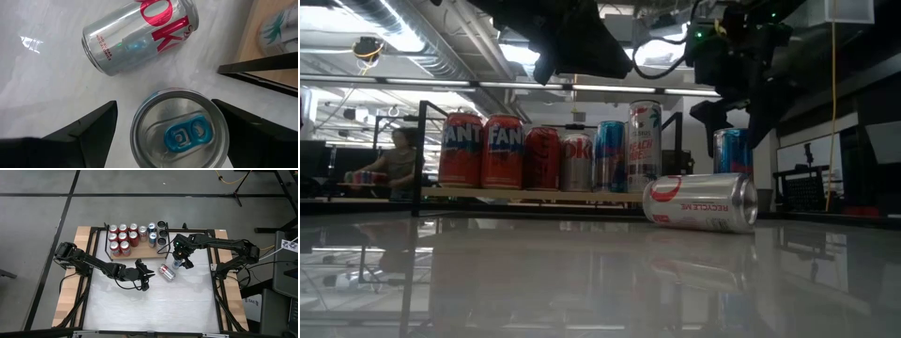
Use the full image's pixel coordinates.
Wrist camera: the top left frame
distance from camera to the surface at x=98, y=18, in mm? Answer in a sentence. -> From the viewpoint of this photo, the surface at x=98, y=18 is 214 mm away.
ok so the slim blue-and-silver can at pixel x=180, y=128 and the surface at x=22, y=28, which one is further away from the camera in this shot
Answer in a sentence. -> Seen from the camera, of the slim blue-and-silver can at pixel x=180, y=128 and the surface at x=22, y=28 the further one is the surface at x=22, y=28.
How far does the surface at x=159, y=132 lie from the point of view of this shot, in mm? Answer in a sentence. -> Seen from the camera, the surface at x=159, y=132 lies at a depth of 79 mm.
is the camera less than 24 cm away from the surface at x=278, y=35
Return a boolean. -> True
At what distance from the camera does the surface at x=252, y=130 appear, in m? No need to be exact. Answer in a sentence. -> In this image, the depth of the surface at x=252, y=130 is roughly 0.07 m.
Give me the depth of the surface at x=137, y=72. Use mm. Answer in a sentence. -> From the viewpoint of this photo, the surface at x=137, y=72 is 212 mm away.
